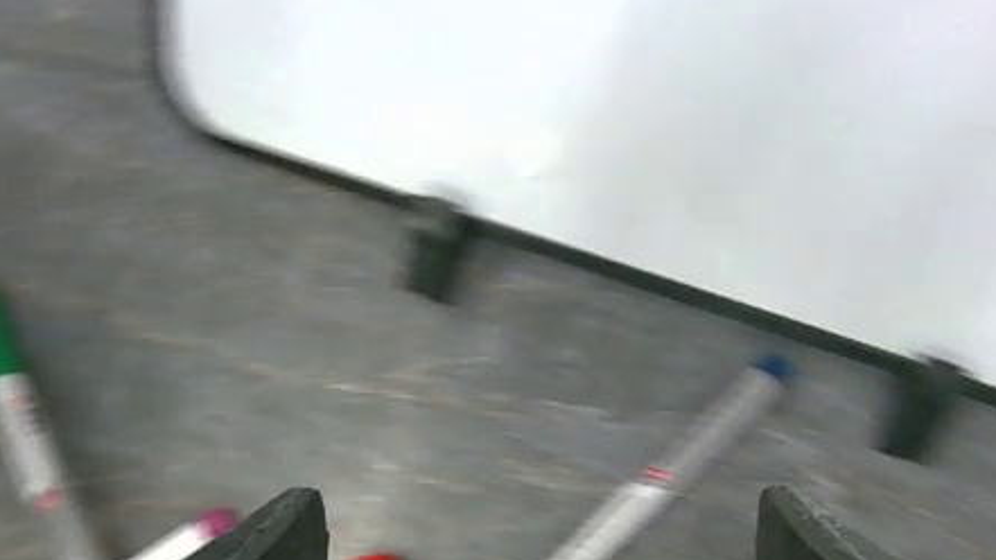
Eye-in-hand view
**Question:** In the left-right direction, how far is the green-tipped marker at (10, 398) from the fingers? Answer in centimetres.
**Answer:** I need to move sideways to line up with the green-tipped marker at (10, 398), and the move is 17.9 centimeters left.

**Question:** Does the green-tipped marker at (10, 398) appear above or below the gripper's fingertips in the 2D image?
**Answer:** In the 2D image, the green-tipped marker at (10, 398) is above the gripper's fingertips.

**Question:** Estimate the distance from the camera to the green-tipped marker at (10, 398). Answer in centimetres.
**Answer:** Looking through the camera, the green-tipped marker at (10, 398) is about 32.1 centimeters away.

